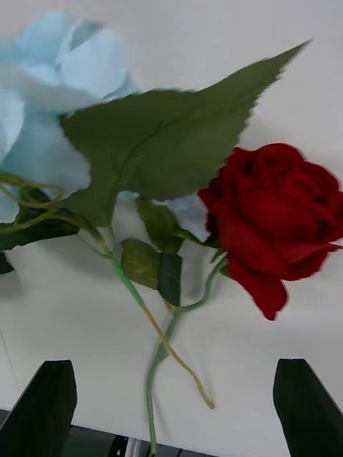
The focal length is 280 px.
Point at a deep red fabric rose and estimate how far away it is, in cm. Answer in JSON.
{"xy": [269, 215], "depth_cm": 12.9}
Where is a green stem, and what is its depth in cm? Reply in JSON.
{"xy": [161, 353], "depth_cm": 25.5}
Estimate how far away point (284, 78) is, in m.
0.164
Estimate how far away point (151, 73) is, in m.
0.179
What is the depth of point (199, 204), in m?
0.156
